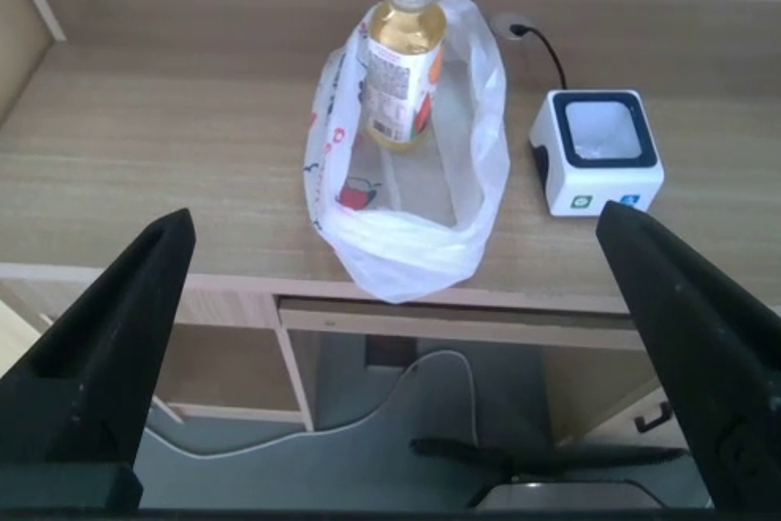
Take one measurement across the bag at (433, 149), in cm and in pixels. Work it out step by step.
Real span ≈ 18.2 cm
Edges: (307, 156), (506, 145)
Span in the image = √((506 − 307)² + (156 − 145)²) = 199 px
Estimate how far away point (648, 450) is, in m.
1.035
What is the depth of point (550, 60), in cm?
62.1
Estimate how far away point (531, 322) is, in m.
0.525
